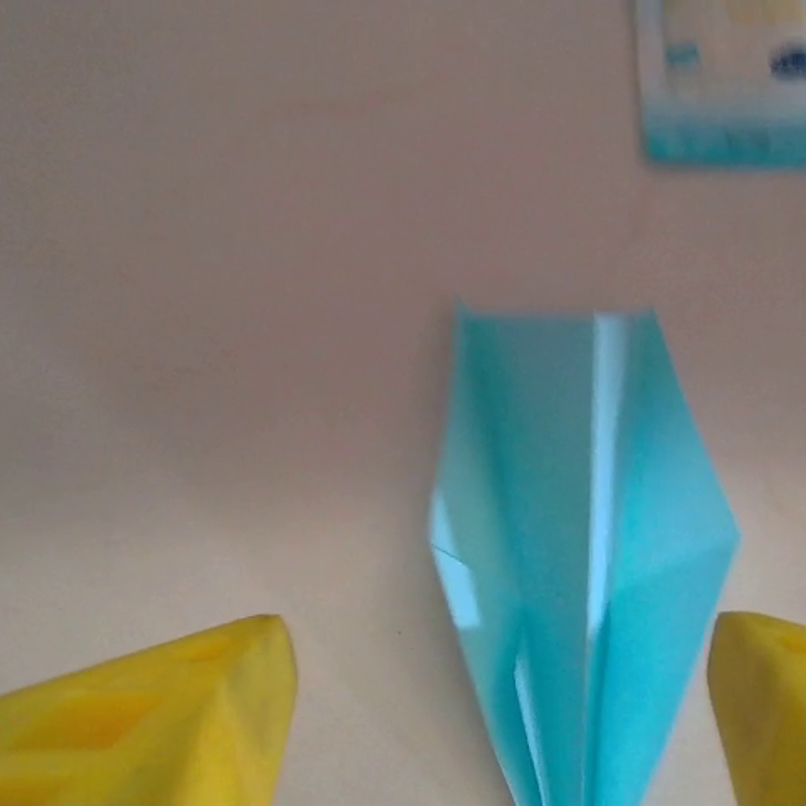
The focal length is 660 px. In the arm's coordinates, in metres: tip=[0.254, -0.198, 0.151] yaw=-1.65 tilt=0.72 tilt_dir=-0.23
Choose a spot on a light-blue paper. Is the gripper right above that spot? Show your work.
Light-blue paper: at (553, 608)
Spot straight below the gripper: (453, 613)
Offset right in the picture ≈ 0.032 m
Offset up in the picture ≈ 0.001 m
Picture right, in the arm's axes = (cos(yaw), sin(yaw)) = (cos(-1.65), sin(-1.65)) = (-0.079, -0.997)
Picture up, in the arm's axes = (-sin(yaw), cos(yaw)) = (0.997, -0.079)
Move = offset right × picture right + offset up × picture up = 0.032 × (-0.079, -0.997) + 0.001 × (0.997, -0.079) = (-0.002, -0.032) m
Goal = tip + move = (0.254, -0.198) + (-0.002, -0.032) = (0.252, -0.230) m
Length of the move = √((-0.002)² + (-0.032)²) = 0.032 m
Lined up (within 0.02 m)? 0.032 ≥ 0.02, so no
